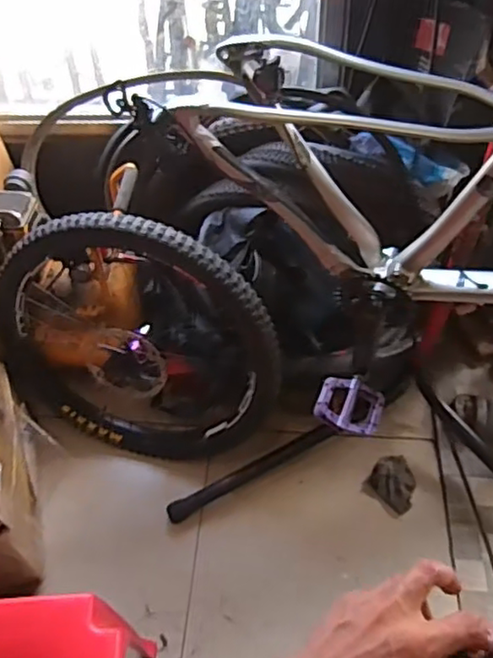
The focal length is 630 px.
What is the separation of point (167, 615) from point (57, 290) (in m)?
0.772

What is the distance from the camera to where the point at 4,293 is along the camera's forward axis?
1.425 meters

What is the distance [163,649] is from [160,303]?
2.486 feet

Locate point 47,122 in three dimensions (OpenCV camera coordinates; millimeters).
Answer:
(-511, -537, 1589)

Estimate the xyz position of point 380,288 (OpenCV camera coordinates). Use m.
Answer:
(0.214, -0.068, 0.994)

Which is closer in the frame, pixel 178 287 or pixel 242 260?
pixel 242 260

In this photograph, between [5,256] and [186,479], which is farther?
[186,479]

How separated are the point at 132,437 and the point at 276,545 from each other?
1.464 ft

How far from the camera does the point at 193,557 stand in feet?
5.016

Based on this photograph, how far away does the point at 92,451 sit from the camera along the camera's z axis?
1.653 meters

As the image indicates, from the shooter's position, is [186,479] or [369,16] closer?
[369,16]

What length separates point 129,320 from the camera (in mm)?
1577

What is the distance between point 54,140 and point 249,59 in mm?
900

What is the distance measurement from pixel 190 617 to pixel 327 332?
69.0 centimetres

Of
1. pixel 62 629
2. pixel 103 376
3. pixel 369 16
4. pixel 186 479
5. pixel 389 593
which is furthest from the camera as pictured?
pixel 186 479

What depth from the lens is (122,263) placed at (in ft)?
4.997

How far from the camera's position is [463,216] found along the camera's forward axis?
85.9 centimetres

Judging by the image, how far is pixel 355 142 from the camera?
4.455 ft

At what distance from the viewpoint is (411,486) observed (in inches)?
62.58

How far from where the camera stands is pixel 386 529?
60.56 inches

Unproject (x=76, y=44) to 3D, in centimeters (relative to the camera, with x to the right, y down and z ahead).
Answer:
(-53.9, -90.5, 192.4)

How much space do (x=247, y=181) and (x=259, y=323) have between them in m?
0.482

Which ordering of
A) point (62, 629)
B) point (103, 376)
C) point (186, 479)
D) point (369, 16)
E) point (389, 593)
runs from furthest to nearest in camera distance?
point (186, 479) > point (103, 376) > point (369, 16) > point (62, 629) > point (389, 593)
